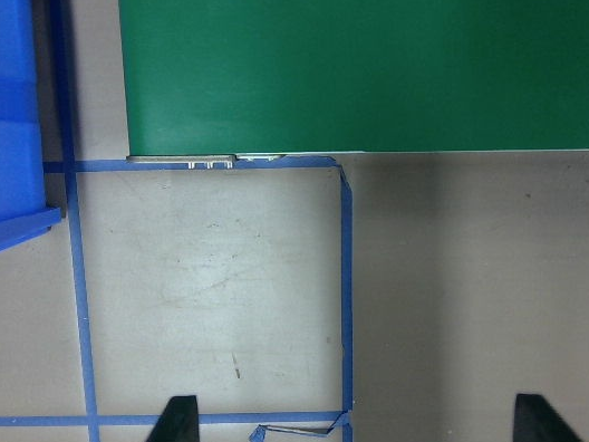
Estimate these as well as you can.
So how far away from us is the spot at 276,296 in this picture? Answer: 47.3 cm.
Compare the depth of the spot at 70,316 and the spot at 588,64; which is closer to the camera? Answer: The spot at 588,64.
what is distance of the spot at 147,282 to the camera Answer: 47.6 cm.
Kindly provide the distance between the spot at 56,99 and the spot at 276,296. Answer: 25.4 cm.
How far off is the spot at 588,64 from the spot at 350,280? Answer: 25.4 cm.
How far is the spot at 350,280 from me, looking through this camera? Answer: 46.7 cm.
